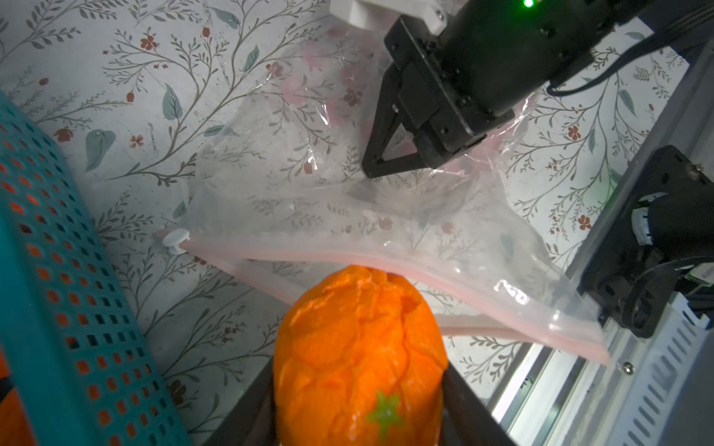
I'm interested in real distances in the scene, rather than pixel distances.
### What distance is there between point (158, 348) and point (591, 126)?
roughly 443 mm

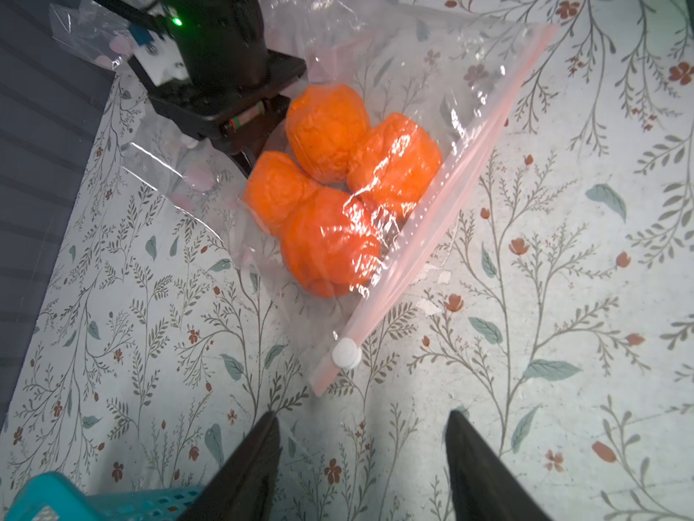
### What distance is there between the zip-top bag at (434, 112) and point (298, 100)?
roughly 116 mm

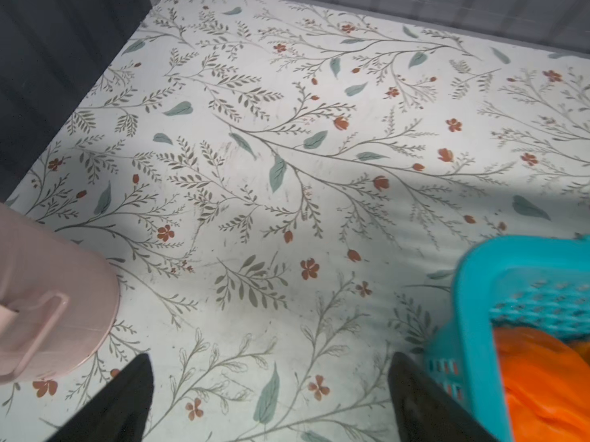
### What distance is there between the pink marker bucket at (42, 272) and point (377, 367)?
roughly 217 mm

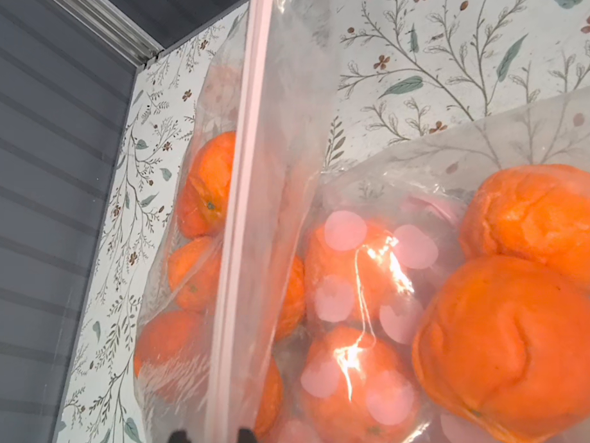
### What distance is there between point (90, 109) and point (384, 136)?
roughly 468 mm

